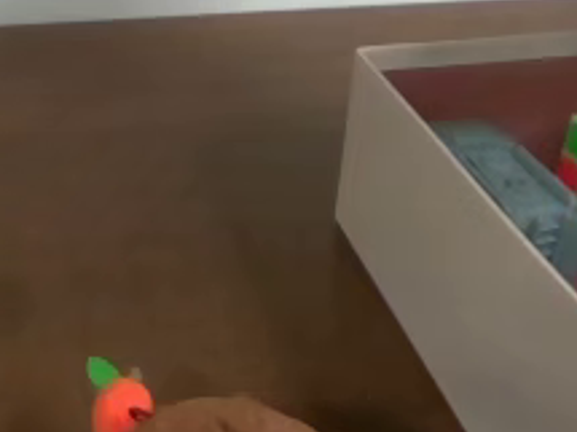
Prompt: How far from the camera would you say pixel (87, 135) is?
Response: 0.482 meters

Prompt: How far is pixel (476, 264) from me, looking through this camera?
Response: 0.310 meters

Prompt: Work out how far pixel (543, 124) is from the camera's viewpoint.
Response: 0.437 meters

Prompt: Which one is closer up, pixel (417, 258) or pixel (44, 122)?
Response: pixel (417, 258)

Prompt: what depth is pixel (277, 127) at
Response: 0.507 meters

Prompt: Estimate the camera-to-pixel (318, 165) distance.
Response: 0.478 meters

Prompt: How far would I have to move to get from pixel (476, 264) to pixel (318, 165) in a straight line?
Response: 0.180 meters

